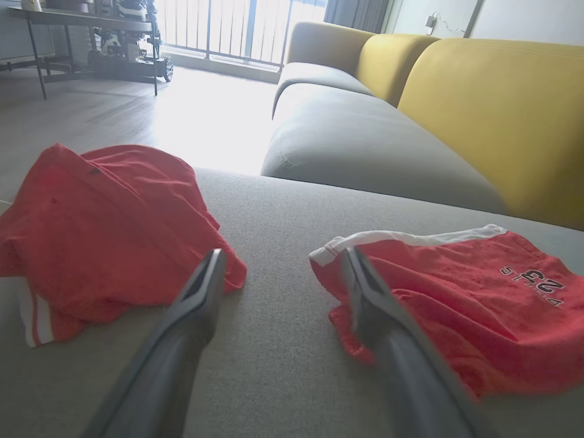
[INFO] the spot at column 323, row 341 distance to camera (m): 0.219
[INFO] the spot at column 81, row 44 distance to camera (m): 2.420
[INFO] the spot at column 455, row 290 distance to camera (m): 0.240
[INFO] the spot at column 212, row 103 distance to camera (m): 2.313
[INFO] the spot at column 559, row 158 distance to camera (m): 0.630
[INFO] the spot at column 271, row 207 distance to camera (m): 0.373
